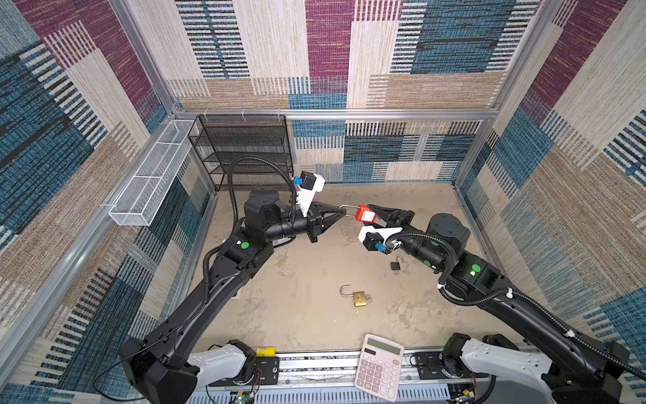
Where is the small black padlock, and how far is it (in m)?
(393, 265), 0.967 m
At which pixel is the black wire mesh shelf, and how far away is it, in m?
(221, 139), 1.062 m
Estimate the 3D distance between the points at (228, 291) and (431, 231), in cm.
38.8
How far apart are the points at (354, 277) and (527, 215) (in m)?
0.615
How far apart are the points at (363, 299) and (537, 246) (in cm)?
58.0
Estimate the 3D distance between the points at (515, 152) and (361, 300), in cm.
74.7
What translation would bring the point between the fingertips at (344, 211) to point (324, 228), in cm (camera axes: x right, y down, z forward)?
-4.9, 4.0, -2.2
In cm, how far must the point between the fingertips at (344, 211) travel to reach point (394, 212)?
11.6
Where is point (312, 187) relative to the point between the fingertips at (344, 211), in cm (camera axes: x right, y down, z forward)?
-7.4, -5.3, -7.3
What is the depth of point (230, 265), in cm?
47.4
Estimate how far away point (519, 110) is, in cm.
88.2
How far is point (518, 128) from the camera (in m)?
0.883
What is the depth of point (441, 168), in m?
1.235
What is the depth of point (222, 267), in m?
0.472
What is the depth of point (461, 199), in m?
1.247
